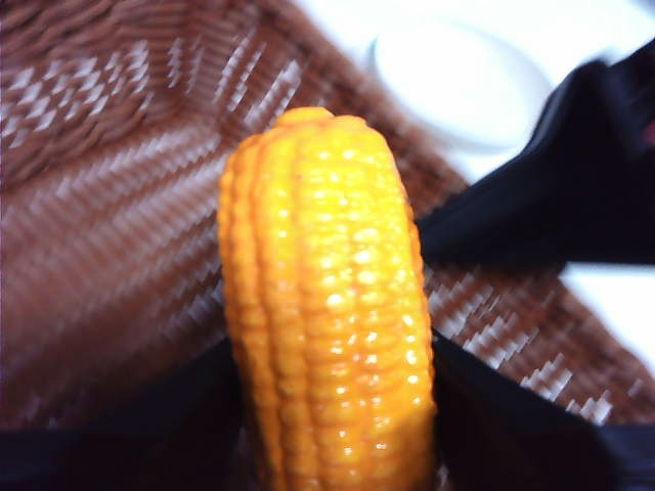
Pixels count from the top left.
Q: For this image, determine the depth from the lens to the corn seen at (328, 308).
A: 9.4cm
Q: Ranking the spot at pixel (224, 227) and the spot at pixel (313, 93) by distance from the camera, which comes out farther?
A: the spot at pixel (313, 93)
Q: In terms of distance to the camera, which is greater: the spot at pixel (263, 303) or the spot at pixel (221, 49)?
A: the spot at pixel (221, 49)
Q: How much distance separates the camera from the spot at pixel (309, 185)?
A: 9.8cm
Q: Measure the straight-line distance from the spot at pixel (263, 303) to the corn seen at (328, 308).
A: 1.4cm
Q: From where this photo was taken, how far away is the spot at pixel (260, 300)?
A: 9.8cm
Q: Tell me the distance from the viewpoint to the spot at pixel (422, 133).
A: 21.3cm
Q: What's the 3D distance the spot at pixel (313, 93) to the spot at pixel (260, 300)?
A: 15.3cm
